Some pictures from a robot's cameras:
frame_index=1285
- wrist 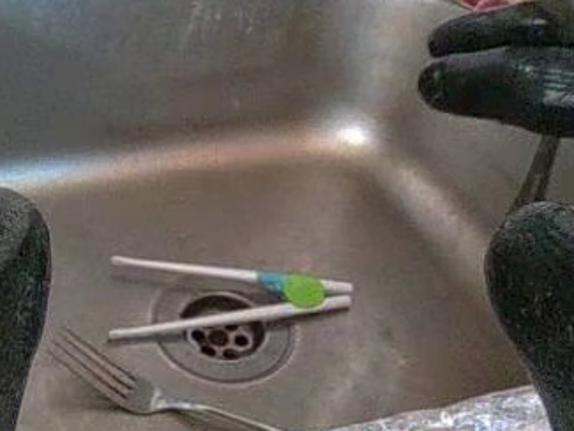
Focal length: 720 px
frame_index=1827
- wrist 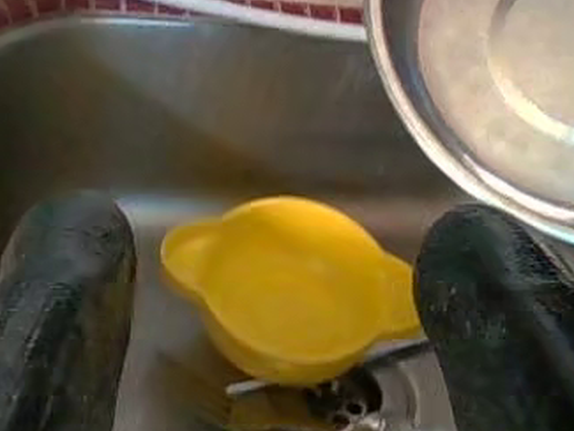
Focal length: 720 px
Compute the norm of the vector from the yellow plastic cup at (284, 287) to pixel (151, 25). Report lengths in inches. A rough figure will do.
7
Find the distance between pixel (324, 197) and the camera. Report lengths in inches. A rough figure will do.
20
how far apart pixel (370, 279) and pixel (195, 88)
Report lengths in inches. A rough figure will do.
6
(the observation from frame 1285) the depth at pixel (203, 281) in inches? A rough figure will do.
17
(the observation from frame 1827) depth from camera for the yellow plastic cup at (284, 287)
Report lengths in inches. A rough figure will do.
16
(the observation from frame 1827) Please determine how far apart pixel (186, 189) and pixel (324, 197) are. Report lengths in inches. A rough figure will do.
4
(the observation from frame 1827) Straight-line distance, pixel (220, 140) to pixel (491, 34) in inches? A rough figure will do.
9
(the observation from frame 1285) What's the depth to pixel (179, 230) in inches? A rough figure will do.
18
